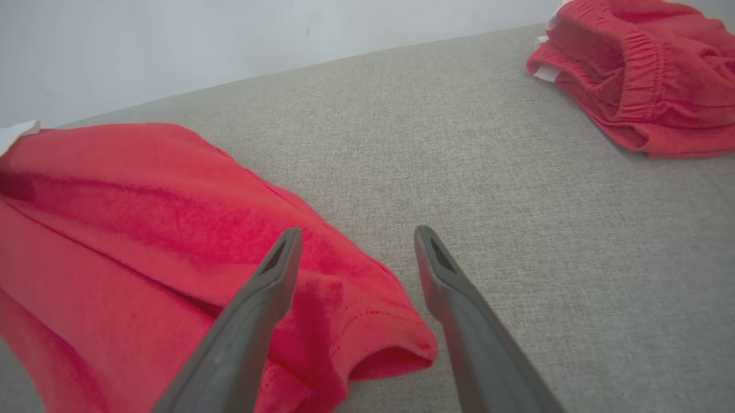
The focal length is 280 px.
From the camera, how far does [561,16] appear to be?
19.2 cm

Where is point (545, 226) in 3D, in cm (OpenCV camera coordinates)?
(9.5, -0.1, 14.9)

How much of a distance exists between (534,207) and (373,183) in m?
0.10

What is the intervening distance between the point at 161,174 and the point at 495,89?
0.26m

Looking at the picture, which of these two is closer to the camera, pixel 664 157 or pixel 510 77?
pixel 664 157

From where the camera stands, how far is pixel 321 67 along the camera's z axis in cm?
33.1

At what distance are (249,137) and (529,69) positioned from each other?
24.6cm

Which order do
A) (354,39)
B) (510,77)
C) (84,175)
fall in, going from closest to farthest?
1. (84,175)
2. (510,77)
3. (354,39)

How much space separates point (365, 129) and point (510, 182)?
11.5 centimetres

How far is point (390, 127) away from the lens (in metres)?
0.22

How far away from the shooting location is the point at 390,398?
0.12m

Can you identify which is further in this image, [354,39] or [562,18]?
[354,39]

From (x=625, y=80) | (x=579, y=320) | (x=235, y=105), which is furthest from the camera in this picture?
(x=235, y=105)

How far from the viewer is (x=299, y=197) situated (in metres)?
0.19

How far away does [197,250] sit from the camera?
0.16 metres

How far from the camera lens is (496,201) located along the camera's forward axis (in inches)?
6.38

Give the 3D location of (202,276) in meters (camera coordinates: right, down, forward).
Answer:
(-0.086, 0.025, 0.144)

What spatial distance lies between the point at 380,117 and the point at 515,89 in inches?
4.43

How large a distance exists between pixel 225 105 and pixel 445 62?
241 millimetres

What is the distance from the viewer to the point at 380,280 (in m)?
0.14

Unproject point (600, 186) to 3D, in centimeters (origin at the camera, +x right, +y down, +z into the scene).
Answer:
(13.3, -2.4, 15.7)

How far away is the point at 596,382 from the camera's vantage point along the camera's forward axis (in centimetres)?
10.9

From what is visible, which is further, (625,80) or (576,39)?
(576,39)
